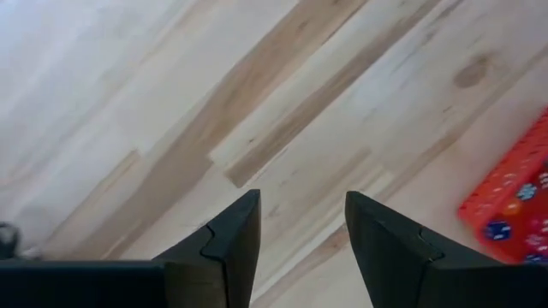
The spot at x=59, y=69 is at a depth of 11.0 inches.
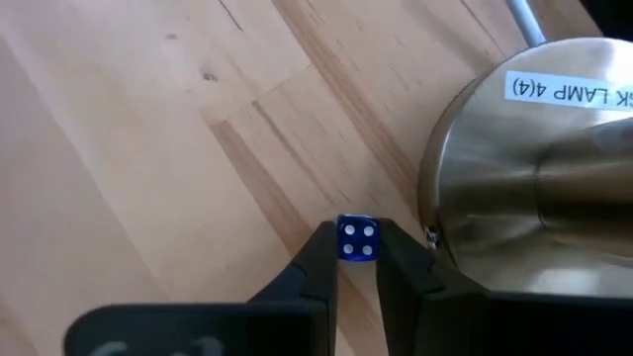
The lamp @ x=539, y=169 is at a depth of 3.6 inches.
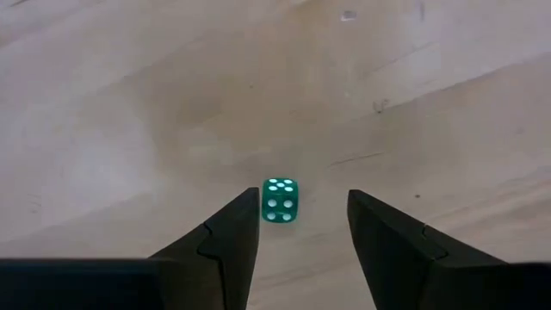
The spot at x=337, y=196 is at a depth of 4.7 inches.
